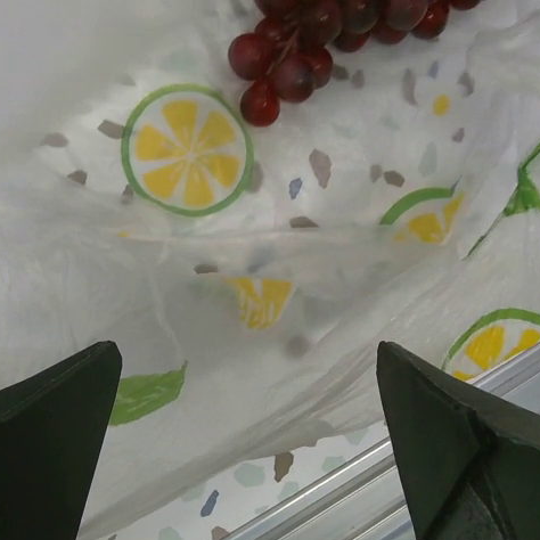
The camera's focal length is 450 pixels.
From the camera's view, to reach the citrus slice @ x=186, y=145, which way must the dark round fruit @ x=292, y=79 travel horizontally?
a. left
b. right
a. left
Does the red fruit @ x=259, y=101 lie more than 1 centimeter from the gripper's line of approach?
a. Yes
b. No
a. Yes
